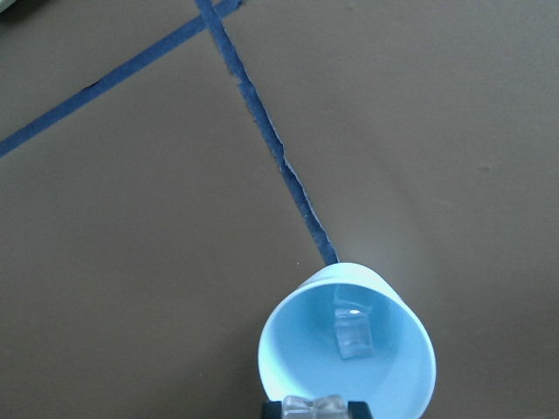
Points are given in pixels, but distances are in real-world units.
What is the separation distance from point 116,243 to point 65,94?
11.0 centimetres

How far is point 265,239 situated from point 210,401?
0.12m

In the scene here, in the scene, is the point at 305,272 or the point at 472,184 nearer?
the point at 472,184

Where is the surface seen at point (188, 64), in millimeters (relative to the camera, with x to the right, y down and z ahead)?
(-60, -94, 264)

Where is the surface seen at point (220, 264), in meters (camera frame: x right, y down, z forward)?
(-0.040, 0.038, 0.272)

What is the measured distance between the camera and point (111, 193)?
0.28 m

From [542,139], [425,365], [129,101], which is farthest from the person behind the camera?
[129,101]

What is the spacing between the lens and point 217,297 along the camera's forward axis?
0.28 meters

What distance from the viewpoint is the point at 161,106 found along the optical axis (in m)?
0.27

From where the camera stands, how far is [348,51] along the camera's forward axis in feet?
0.81

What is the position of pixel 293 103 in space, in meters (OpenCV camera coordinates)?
(0.008, -0.066, 0.254)

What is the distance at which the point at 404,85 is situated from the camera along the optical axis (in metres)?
0.24

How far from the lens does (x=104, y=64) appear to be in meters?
0.28

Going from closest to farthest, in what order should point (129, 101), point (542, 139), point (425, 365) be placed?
point (425, 365), point (542, 139), point (129, 101)

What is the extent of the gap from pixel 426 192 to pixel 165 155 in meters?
0.17

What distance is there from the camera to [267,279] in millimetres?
267

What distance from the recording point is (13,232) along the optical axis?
30.0 cm

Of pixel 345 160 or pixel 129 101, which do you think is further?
pixel 129 101

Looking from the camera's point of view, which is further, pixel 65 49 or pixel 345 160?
pixel 65 49

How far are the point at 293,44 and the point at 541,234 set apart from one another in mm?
187

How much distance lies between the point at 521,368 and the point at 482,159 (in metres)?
0.13

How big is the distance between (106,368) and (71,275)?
0.07 metres

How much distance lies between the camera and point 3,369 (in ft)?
1.02
